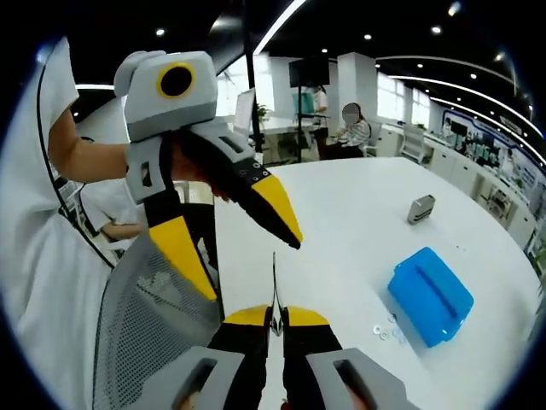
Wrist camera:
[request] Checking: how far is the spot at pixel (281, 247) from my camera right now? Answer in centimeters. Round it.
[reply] The spot at pixel (281, 247) sits about 37 centimeters away.
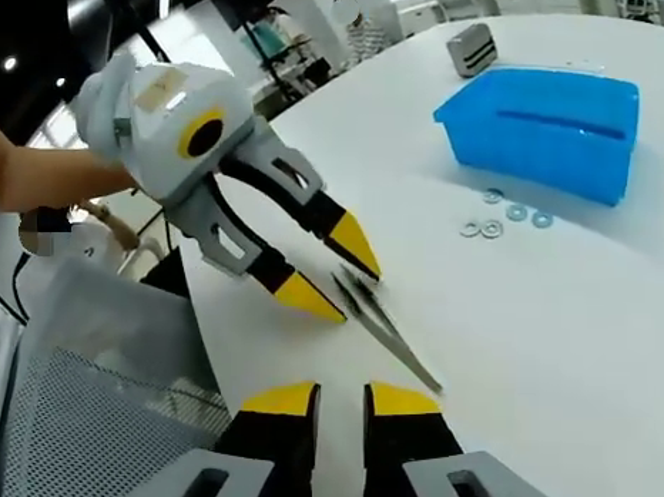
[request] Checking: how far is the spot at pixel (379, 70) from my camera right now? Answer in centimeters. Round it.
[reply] The spot at pixel (379, 70) sits about 64 centimeters away.
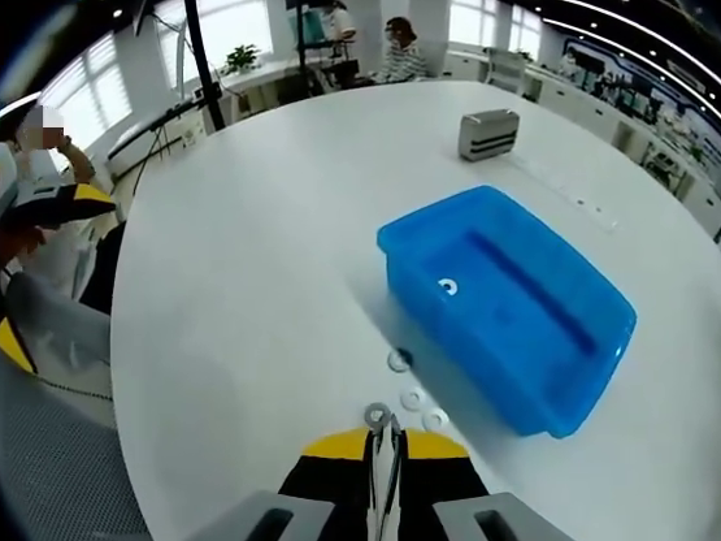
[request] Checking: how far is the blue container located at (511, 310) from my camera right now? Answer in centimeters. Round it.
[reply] The blue container located at (511, 310) sits about 18 centimeters away.
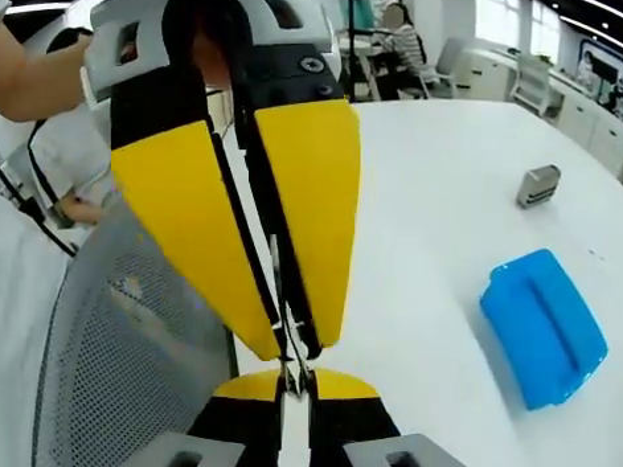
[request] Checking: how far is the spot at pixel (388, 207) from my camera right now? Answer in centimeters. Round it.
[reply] The spot at pixel (388, 207) sits about 41 centimeters away.
